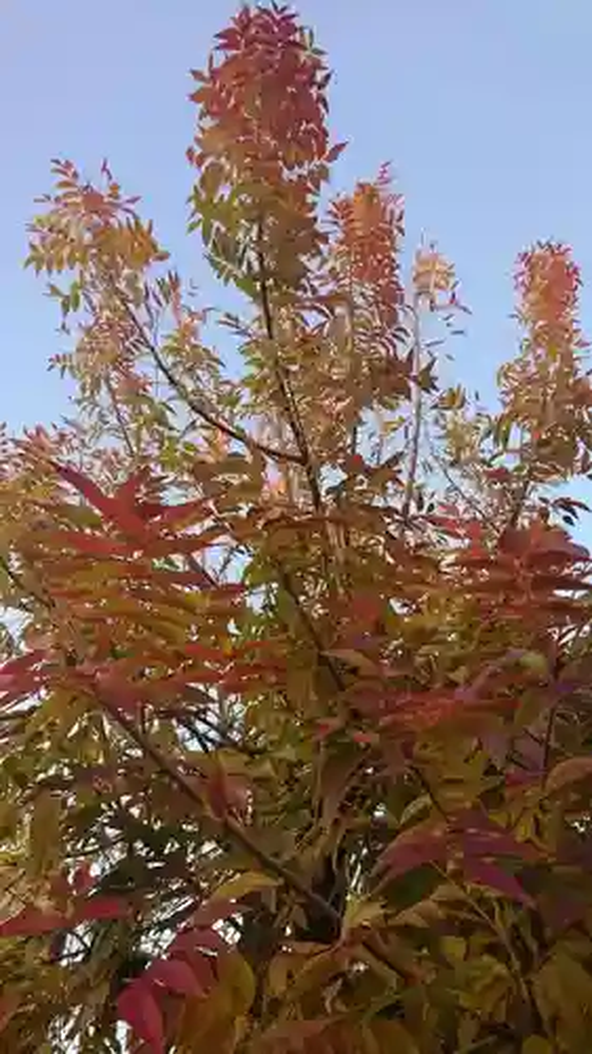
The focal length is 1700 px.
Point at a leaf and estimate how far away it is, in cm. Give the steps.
Location: (243, 886)
Edges: (211, 896), (277, 880)
Size in the image = √((277 - 211)² + (896 - 880)²) = 68 px
Actual size ≈ 4.9 cm
Depth = focal length × actual size / size in the image = 1700 × 4.9 / 68 = 122.5 cm
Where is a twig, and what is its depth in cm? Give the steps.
Location: (247, 837)
Edges: (100, 698), (416, 977)
Size in the image = √((416 - 100)² + (977 - 698)²) = 422 px
Actual size ≈ 33.7 cm
Depth = focal length × actual size / size in the image = 1700 × 33.7 / 422 = 135.8 cm
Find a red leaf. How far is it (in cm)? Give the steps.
Location: (496, 880)
Edges: (464, 863), (534, 903)
Size in the image = √((534 - 464)² + (903 - 863)²) = 81 px
Actual size ≈ 5.7 cm
Depth = focal length × actual size / size in the image = 1700 × 5.7 / 81 = 119.6 cm
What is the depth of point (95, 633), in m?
1.436
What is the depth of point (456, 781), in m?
1.418
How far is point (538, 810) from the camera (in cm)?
139.5
